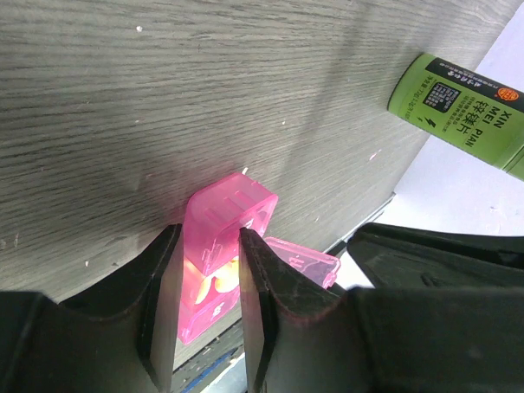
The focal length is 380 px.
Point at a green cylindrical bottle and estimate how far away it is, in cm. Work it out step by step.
Pixel: (496, 122)
Opposite edges: (467, 151), (501, 84)
Size in pixels = √((501 - 467)² + (151 - 84)²) = 75 px
Actual size ≈ 4.7 cm
Distance from the camera = focal length × actual size / size in pixels = 380 × 4.7 / 75 = 23.8 cm
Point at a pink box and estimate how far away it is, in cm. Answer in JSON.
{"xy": [315, 263], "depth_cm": 17.3}
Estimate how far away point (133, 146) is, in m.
0.11
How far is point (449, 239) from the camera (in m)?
0.18
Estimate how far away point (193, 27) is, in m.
0.10
